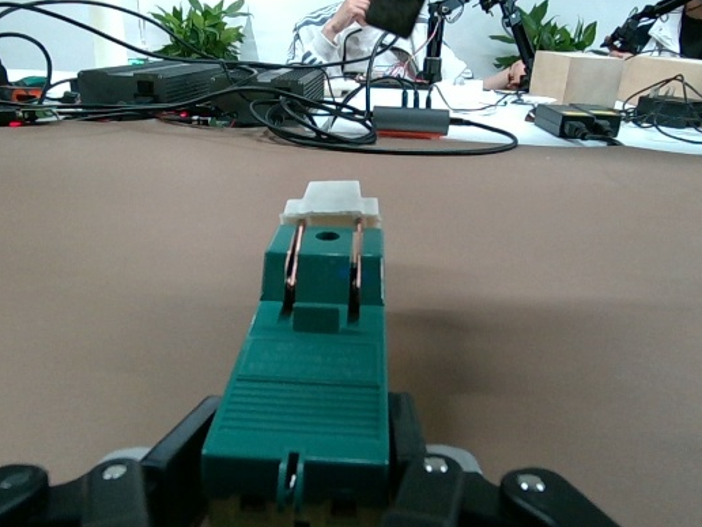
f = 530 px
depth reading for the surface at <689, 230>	36.3 centimeters
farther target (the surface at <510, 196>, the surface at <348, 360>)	the surface at <510, 196>
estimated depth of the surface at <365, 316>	17.6 centimeters
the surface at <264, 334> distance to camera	16.5 centimeters
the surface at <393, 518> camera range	9.3 centimeters
